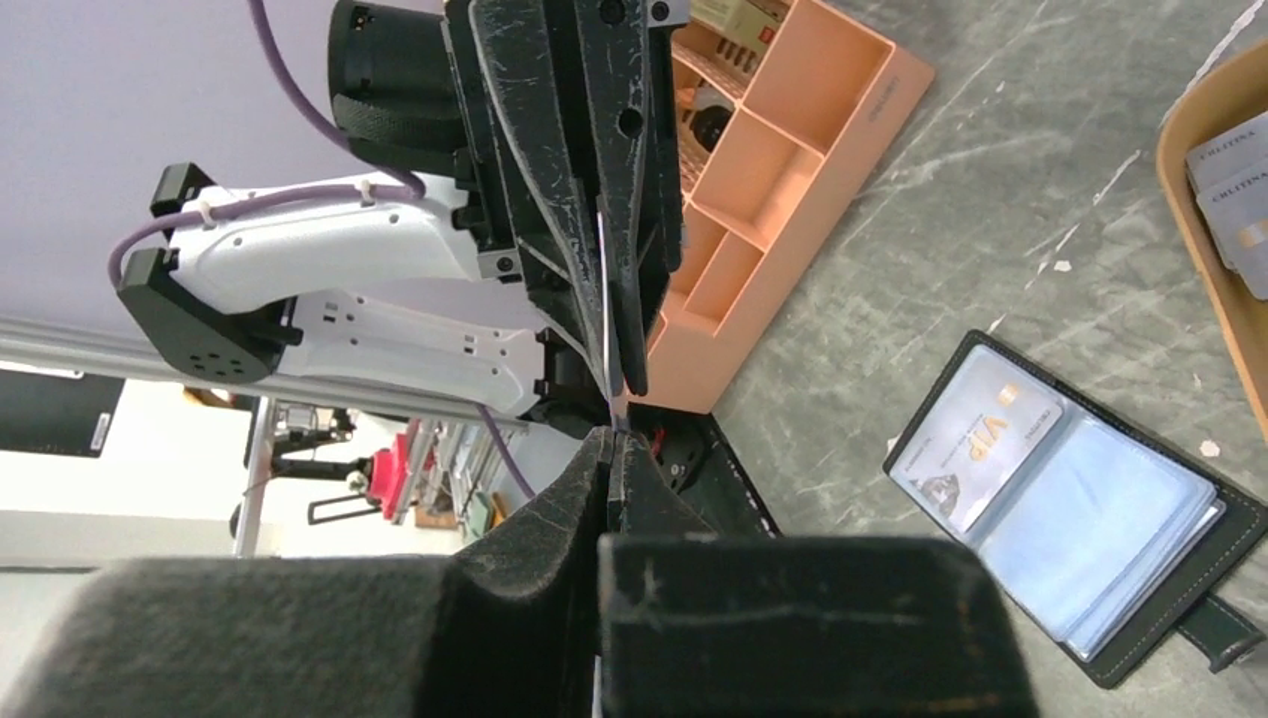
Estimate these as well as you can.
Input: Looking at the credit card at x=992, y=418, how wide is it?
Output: I'd say 6 cm.
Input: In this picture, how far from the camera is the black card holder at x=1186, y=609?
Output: The camera is 27 cm from the black card holder at x=1186, y=609.
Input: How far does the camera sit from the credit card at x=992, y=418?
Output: Its depth is about 35 cm.
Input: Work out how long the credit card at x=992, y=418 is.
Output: It measures roughly 9 cm.
